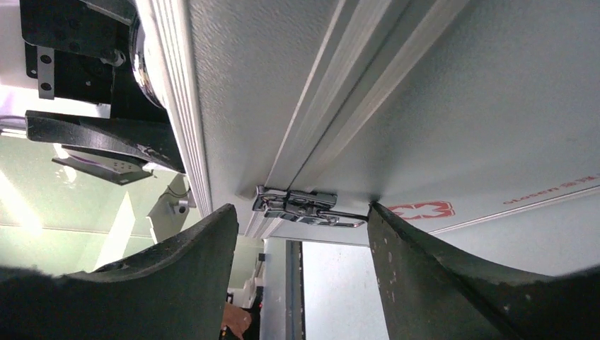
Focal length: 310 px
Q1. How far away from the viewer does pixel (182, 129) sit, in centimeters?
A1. 9.7cm

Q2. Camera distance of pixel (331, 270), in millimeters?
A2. 416mm

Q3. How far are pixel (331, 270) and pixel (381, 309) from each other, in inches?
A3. 5.8in

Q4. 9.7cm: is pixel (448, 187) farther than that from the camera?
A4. yes

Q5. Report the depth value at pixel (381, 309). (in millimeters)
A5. 273mm

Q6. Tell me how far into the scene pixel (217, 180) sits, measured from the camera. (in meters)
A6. 0.131m

